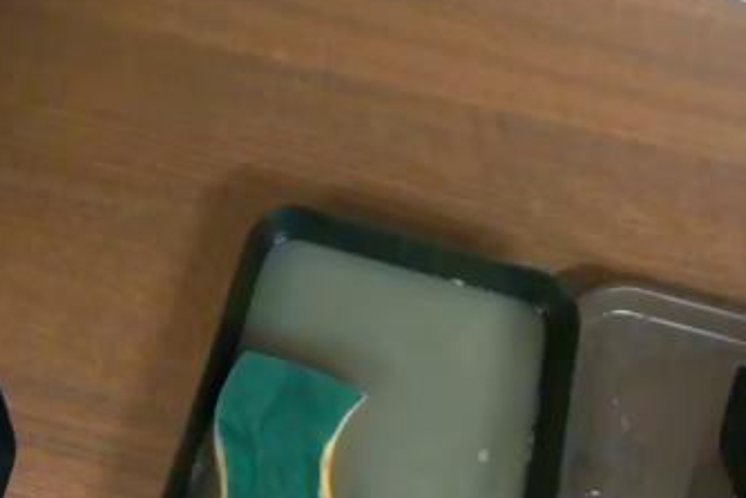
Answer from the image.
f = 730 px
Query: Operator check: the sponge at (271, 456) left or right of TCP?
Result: left
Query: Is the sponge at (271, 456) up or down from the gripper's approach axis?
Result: down
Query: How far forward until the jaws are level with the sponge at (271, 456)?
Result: 0.187 meters
